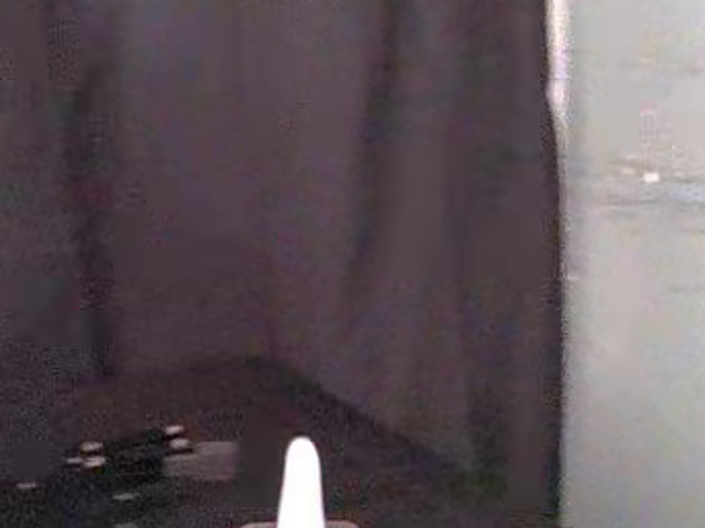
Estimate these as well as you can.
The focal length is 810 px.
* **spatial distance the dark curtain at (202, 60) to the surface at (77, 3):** 12.7cm
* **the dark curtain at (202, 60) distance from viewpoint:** 75.6cm
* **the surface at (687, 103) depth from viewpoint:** 75.1cm
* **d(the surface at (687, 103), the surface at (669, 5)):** 8.8cm
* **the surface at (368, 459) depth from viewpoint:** 63.9cm
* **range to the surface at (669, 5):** 74.6cm
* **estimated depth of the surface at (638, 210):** 81.0cm
